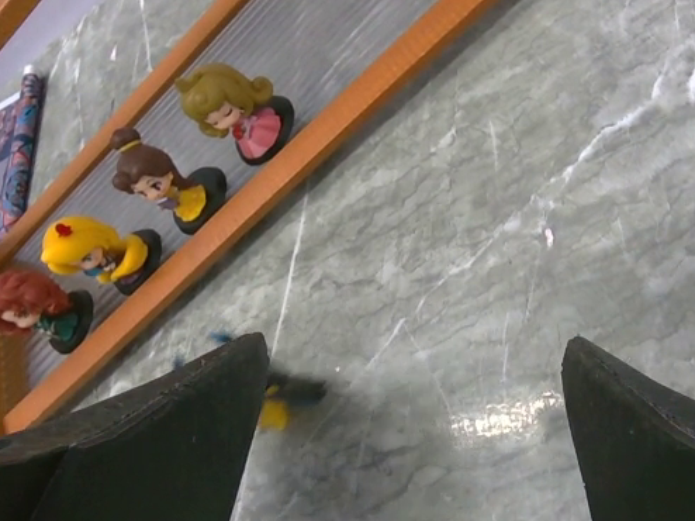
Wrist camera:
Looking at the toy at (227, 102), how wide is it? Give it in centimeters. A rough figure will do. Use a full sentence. A grasp on the toy at (227, 102) requires a jaw opening of about 6 cm.
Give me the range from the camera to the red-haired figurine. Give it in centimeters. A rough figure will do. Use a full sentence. The range from the camera to the red-haired figurine is 35 cm.
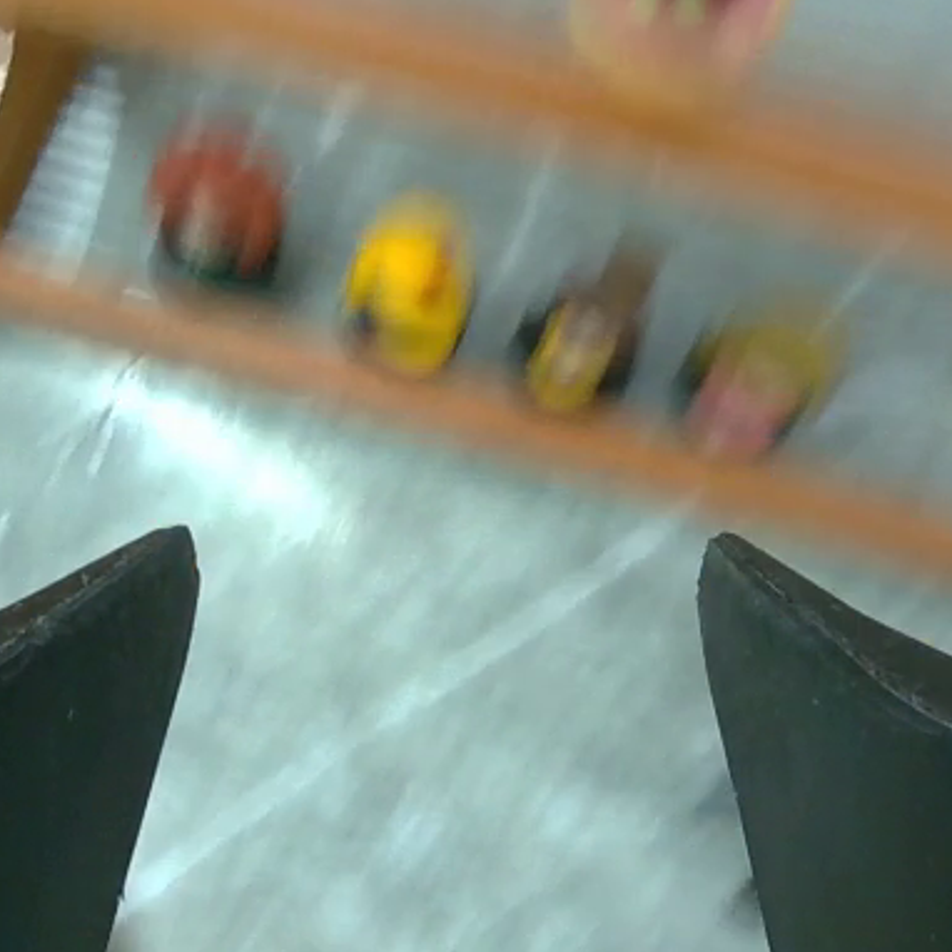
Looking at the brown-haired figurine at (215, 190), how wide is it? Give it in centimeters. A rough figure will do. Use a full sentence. A grasp on the brown-haired figurine at (215, 190) requires a jaw opening of about 4 cm.
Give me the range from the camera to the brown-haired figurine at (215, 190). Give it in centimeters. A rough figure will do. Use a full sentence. The range from the camera to the brown-haired figurine at (215, 190) is 31 cm.
